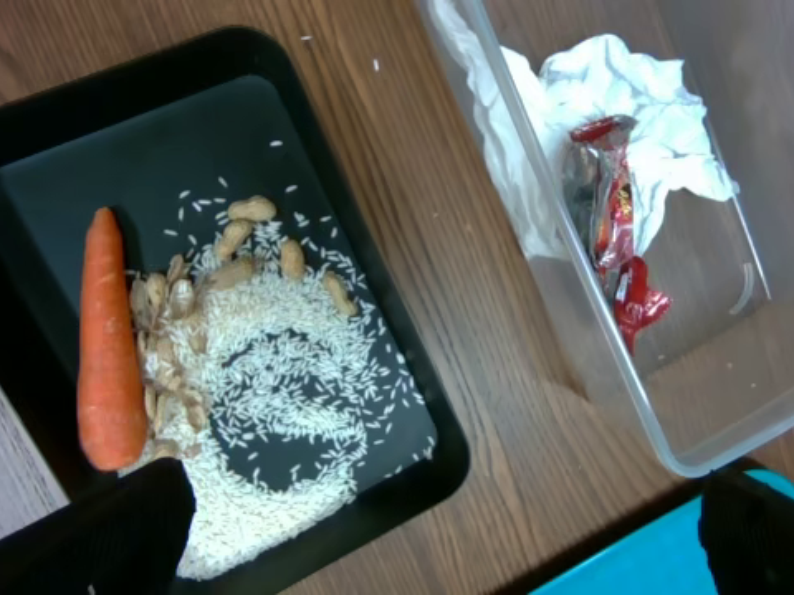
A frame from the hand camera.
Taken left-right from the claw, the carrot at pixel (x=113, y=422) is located 169 millimeters left.
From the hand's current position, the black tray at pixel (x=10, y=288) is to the left.
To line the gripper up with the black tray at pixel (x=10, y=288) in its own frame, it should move 227 millimeters left and 44 millimeters down.
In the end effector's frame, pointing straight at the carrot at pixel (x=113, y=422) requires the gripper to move down.
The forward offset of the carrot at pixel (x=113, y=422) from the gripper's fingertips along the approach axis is 142 millimeters.
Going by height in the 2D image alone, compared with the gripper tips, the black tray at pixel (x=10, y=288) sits higher.
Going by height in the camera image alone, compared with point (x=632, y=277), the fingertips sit lower.
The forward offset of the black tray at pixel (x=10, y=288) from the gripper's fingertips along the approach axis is 178 millimeters.
